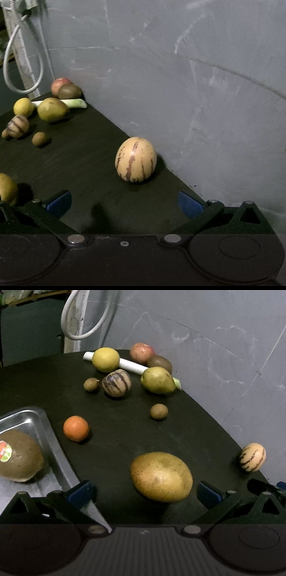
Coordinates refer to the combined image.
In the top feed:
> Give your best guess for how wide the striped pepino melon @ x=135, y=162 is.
4.7 cm
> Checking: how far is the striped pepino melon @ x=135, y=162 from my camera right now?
17.7 cm, roughly.
